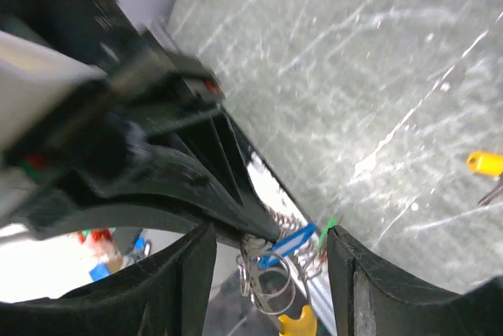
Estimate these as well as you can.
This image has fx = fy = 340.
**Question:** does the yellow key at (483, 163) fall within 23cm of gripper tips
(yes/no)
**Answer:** No

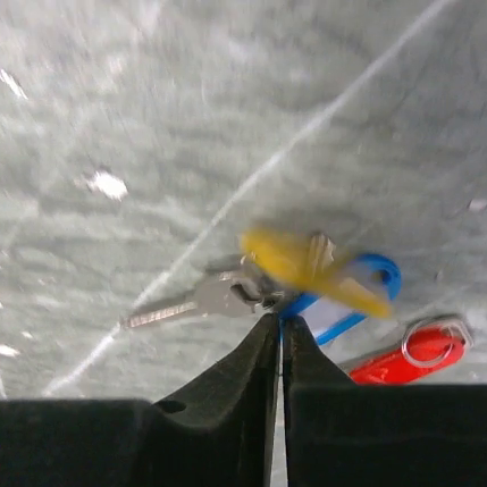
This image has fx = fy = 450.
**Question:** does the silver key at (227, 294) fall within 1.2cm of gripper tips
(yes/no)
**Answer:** No

